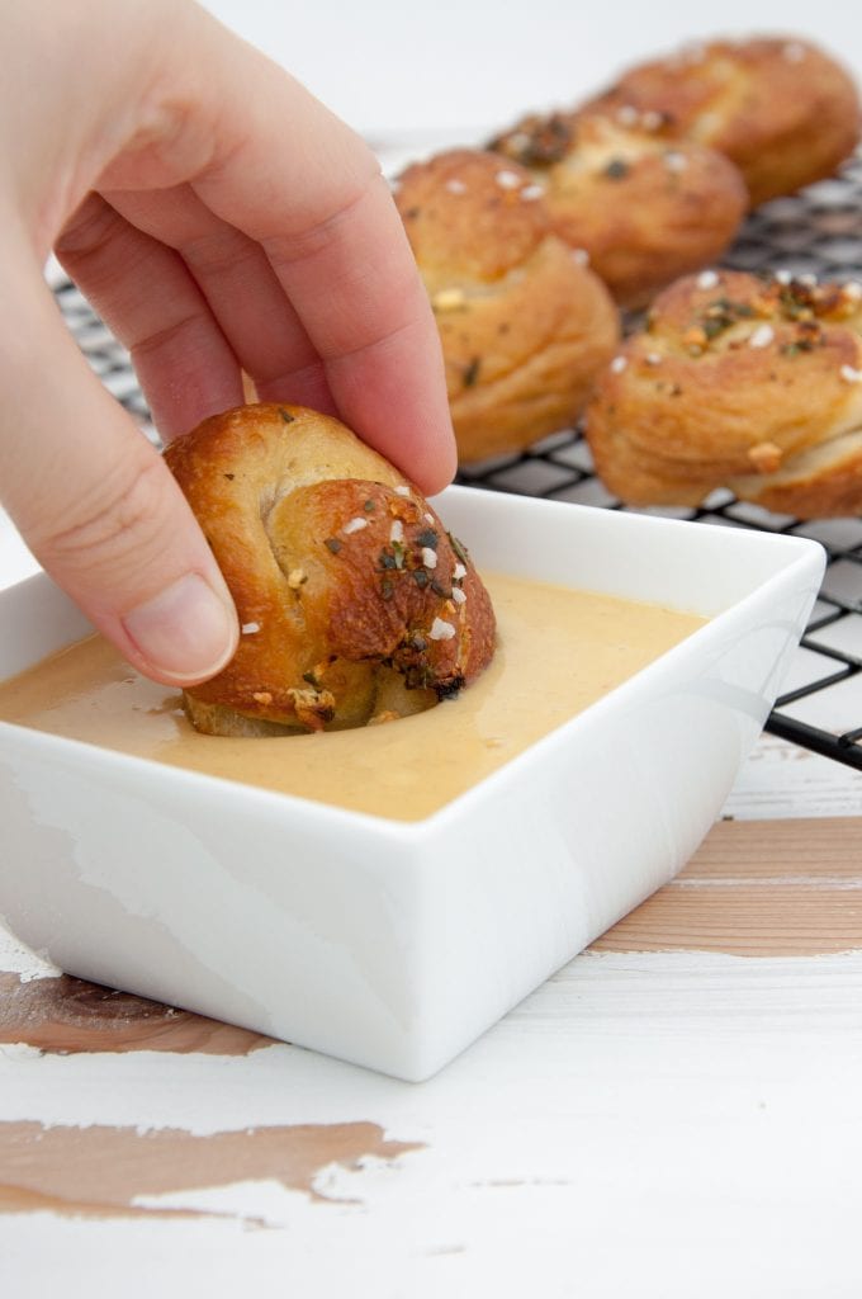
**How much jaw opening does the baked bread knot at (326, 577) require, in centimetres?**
5 centimetres

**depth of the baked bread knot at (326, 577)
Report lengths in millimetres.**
392 millimetres

